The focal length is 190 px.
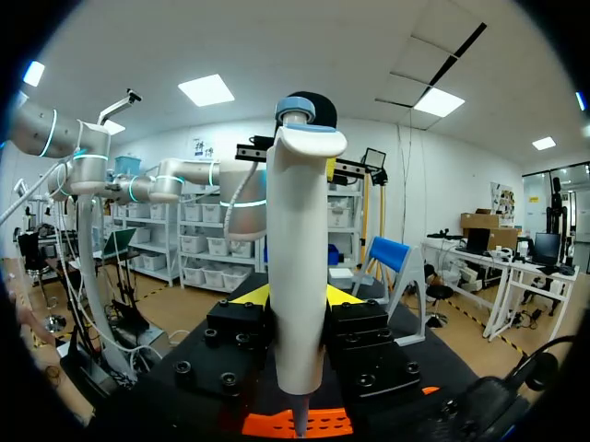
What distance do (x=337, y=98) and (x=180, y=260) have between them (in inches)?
120.45

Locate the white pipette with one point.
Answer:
(300, 229)

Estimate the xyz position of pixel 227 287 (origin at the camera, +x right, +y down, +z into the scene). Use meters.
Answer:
(-0.909, 0.908, 2.220)

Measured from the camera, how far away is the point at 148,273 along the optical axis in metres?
2.323

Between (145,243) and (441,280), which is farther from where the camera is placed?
(145,243)

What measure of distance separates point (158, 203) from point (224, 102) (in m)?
2.300

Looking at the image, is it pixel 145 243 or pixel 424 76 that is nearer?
pixel 424 76

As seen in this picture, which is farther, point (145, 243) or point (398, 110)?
point (145, 243)

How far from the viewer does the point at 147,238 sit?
2.603 meters

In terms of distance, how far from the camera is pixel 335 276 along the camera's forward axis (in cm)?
84.8

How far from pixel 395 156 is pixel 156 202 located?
3025mm

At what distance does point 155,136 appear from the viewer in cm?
286.8

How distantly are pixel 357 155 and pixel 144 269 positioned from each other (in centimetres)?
386.3

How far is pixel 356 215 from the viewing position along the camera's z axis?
251.3 centimetres

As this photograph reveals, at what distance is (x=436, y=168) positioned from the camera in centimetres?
263.5

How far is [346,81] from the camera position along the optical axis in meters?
1.818

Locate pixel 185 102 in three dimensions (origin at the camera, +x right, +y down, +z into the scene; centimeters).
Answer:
(-164.1, -163.7, 210.8)

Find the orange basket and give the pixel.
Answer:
(323, 424)

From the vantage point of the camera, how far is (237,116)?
2721 mm
